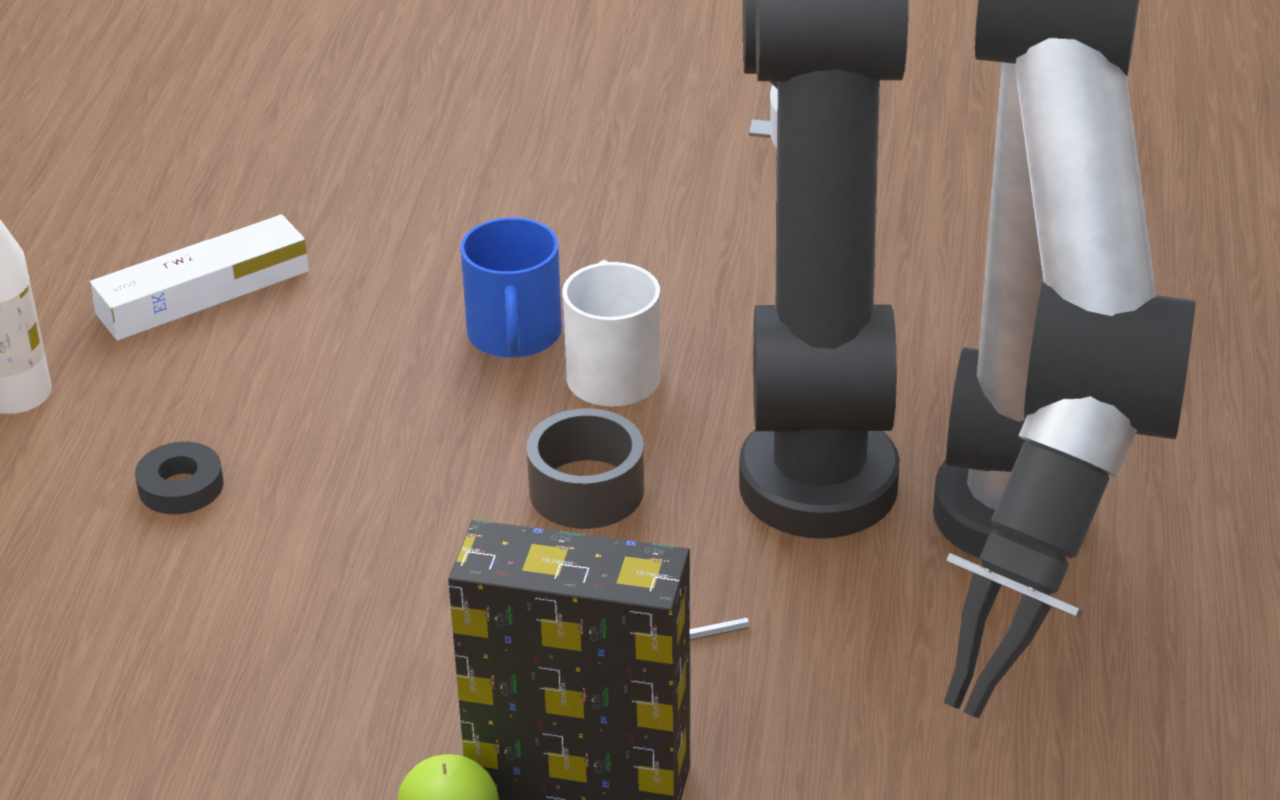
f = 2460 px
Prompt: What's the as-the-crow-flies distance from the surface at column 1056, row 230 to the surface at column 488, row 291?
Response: 63cm

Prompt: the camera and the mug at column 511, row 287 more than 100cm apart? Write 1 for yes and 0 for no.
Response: 1

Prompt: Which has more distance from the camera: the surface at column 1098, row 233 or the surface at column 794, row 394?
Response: The surface at column 794, row 394

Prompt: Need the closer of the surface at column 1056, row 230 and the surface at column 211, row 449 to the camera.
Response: The surface at column 1056, row 230

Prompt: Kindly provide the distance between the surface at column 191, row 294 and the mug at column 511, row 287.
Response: 31cm

